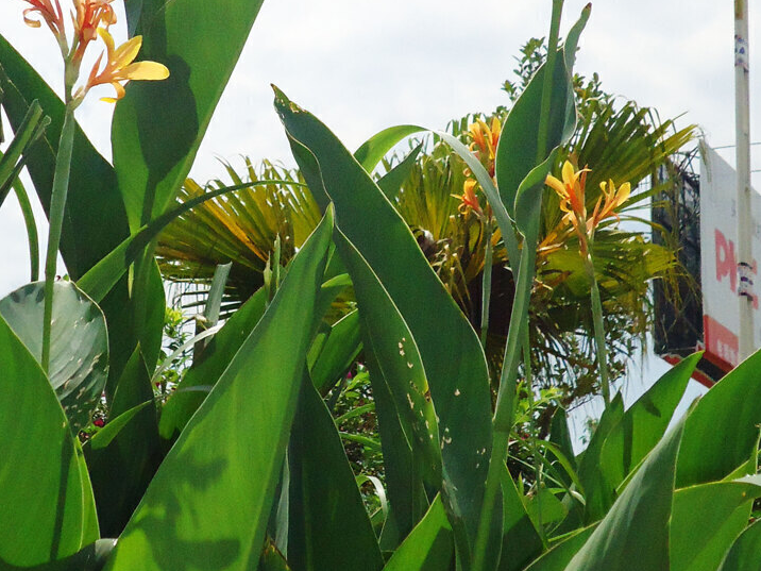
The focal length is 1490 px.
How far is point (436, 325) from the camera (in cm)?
133.4
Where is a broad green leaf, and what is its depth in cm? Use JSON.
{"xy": [195, 524], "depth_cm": 104.3}
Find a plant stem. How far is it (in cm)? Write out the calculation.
Position in the image: (57, 223)
Opposite edges: (44, 366), (67, 94)
Size in pixels = √((67 − 44)² + (366 − 94)²) = 273 px
Actual size ≈ 20.8 cm
Depth = focal length × actual size ÷ size in pixels = 1490 × 20.8 ÷ 273 = 113.5 cm
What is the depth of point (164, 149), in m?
1.458
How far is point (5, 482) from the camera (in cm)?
105.5
